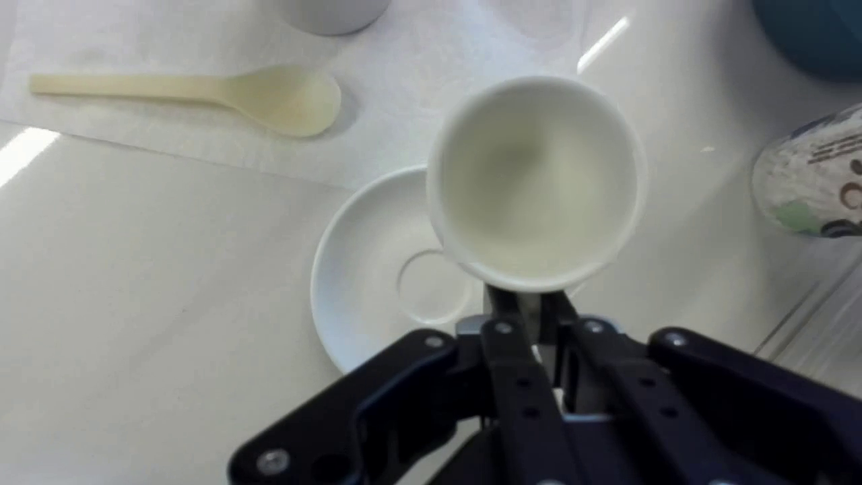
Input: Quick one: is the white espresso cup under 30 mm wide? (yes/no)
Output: No.
